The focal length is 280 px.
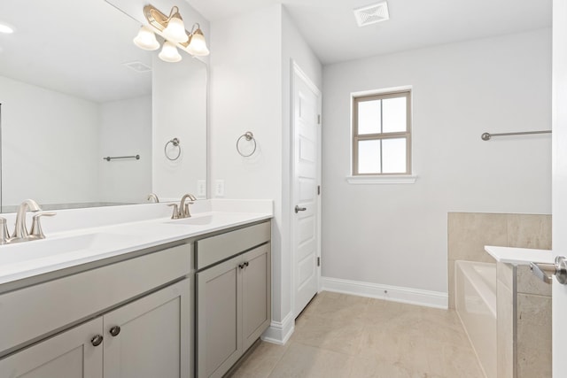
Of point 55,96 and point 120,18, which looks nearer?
point 55,96

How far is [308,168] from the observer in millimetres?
2598

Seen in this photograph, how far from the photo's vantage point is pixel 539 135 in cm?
232

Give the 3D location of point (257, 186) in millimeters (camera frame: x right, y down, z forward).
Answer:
(-193, -20, 2084)

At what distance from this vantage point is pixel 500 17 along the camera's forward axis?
2188 mm

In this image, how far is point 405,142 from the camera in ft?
9.23

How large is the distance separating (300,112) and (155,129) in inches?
45.7

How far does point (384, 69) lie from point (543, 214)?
186 cm

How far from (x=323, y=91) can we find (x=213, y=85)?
1.28 m

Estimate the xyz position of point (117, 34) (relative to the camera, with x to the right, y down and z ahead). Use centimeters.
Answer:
(-94, -87, 159)

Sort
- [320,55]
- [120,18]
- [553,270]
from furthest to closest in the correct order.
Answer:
[320,55], [120,18], [553,270]

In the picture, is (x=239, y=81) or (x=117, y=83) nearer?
(x=117, y=83)

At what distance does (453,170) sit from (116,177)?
2670mm

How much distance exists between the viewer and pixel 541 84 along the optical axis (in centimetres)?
232

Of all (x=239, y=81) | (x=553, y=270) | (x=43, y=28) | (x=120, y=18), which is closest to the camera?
(x=553, y=270)

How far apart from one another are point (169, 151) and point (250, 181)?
598 mm

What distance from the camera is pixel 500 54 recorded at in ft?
7.99

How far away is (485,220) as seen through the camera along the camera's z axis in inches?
97.7

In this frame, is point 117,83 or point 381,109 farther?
point 381,109

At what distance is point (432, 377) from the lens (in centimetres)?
165

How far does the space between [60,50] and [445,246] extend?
122 inches

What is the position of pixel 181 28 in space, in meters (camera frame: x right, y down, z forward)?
(-0.66, -1.04, 1.82)

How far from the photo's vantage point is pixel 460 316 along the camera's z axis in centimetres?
238
